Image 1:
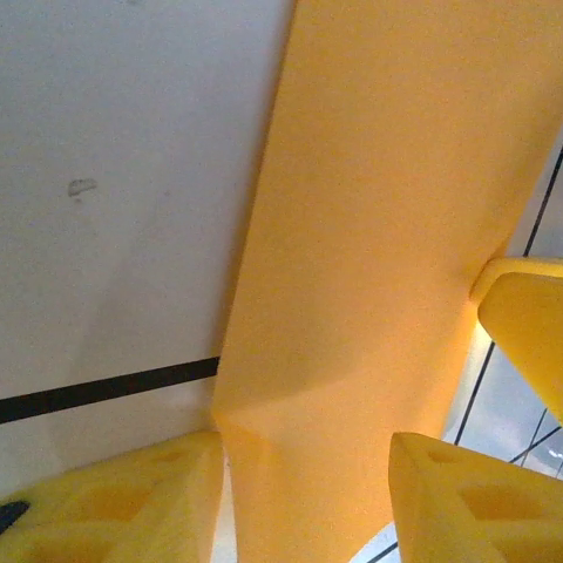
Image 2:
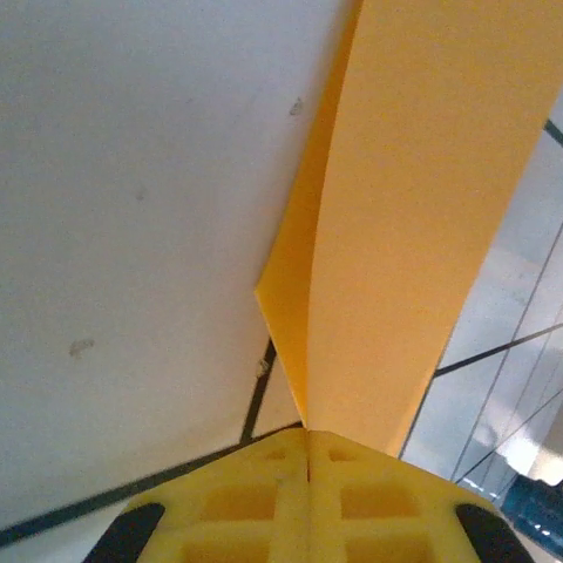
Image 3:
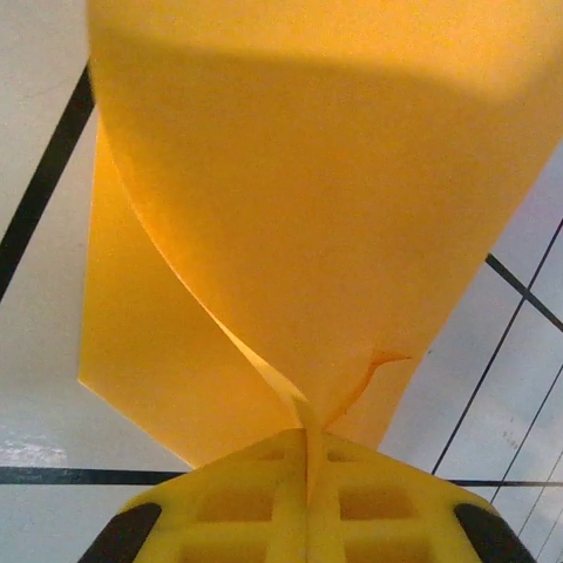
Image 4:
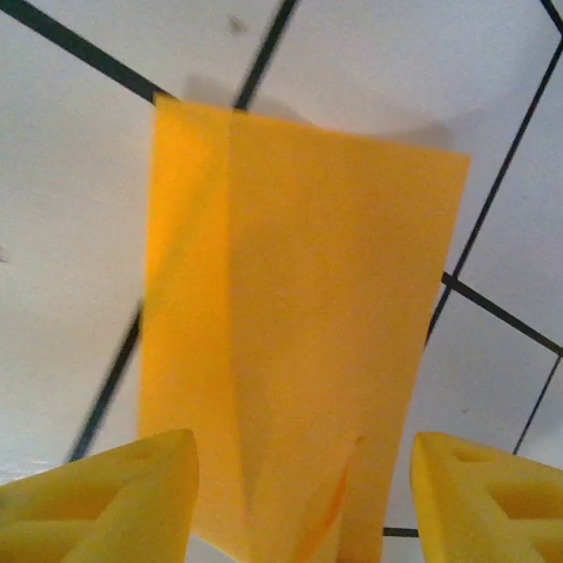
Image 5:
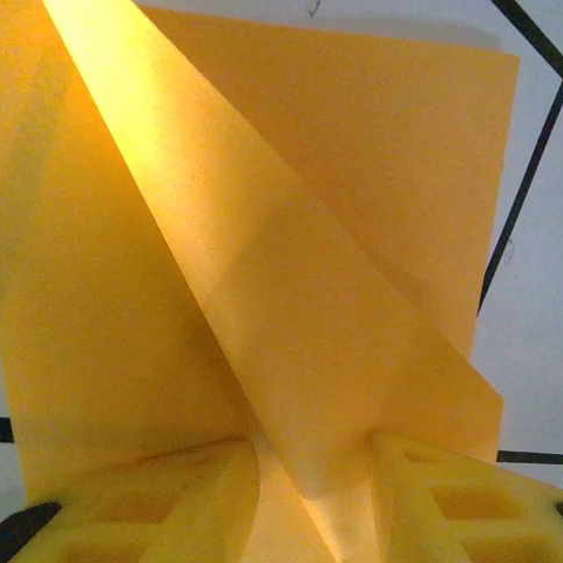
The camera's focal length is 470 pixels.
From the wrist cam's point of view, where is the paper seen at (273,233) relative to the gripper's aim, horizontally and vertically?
0.2 inches left and 1.8 inches up to line up with the paper seen at (273,233).
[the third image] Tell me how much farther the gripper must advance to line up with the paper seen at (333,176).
1.8 inches or so.
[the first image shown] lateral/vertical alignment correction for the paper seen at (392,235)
About 0.8 inches right and 1.4 inches up.
